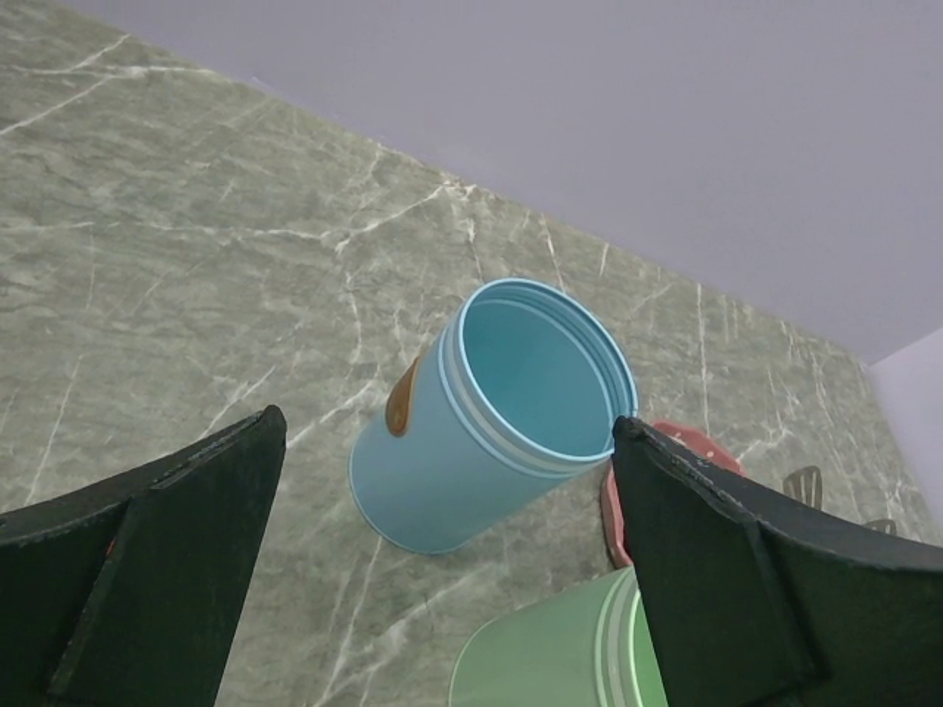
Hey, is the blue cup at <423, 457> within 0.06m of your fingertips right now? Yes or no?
no
